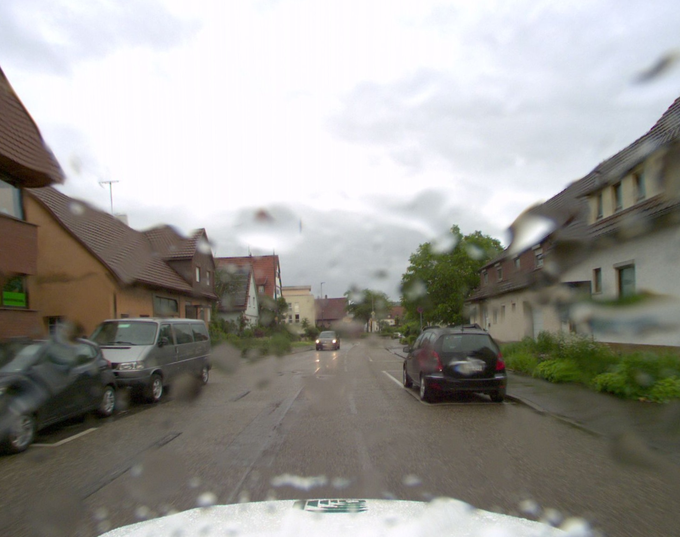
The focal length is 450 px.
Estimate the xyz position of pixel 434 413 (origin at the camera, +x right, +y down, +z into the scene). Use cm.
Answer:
(192, 295, 895)

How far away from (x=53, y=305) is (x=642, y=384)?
68.1ft

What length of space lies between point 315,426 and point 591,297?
40.6 feet

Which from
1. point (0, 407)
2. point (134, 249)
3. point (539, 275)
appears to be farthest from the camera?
point (134, 249)

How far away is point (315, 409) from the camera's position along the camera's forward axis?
845cm

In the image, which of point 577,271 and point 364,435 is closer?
point 364,435

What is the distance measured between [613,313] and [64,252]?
20957 mm

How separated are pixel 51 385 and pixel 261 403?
13.5 ft

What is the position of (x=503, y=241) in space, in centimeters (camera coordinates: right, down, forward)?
(1303, -193, 3729)

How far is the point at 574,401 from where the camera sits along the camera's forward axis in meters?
8.75

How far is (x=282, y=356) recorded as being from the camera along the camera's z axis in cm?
2620

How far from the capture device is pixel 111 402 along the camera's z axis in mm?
7879

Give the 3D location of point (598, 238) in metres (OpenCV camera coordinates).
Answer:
(8.33, -0.88, 15.17)

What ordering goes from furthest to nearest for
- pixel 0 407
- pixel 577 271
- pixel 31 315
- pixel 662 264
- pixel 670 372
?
pixel 577 271 → pixel 31 315 → pixel 662 264 → pixel 670 372 → pixel 0 407

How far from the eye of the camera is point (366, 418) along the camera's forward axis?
765cm

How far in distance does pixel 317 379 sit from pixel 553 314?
1052 centimetres

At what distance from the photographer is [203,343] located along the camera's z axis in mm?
12834

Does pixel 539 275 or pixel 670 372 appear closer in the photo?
pixel 670 372

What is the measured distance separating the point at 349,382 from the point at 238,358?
12.9 metres

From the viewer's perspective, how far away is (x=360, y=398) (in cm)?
991

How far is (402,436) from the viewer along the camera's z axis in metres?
6.25

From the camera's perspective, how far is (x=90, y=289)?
18789 mm

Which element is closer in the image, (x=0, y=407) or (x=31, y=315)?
(x=0, y=407)
